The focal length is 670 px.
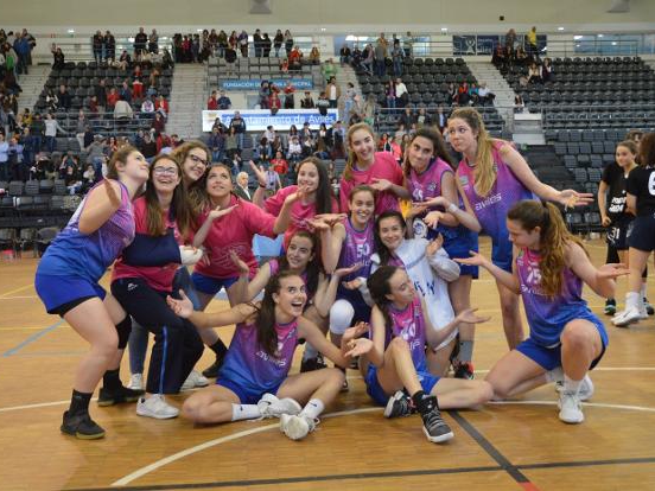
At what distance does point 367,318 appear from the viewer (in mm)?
4630

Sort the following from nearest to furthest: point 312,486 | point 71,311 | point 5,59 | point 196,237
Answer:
point 312,486
point 71,311
point 196,237
point 5,59

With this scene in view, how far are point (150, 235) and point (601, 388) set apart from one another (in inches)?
122

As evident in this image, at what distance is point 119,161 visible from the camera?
3928mm

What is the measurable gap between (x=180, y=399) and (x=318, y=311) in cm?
111

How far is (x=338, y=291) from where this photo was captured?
462 cm

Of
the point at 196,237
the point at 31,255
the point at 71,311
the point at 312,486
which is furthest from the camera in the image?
the point at 31,255

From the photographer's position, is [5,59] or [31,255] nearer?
[31,255]

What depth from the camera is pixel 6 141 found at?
59.0 feet

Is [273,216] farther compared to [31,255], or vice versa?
[31,255]

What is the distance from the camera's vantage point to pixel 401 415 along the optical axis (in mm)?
3953

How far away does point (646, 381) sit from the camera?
4578mm

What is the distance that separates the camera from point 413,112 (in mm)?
20655

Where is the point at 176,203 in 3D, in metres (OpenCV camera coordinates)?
(-0.99, -0.28, 4.35)

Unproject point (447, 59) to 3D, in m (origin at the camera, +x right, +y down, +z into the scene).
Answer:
(4.72, -7.28, 26.20)

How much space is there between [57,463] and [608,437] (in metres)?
2.86

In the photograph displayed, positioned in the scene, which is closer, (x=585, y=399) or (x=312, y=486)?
(x=312, y=486)

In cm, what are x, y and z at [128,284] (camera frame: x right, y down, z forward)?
(-123, 24, 409)

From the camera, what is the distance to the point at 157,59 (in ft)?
80.3

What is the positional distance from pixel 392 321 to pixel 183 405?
1.36 meters

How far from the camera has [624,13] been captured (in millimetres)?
28771

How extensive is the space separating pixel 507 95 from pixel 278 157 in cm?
1170

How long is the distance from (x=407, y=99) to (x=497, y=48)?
731cm
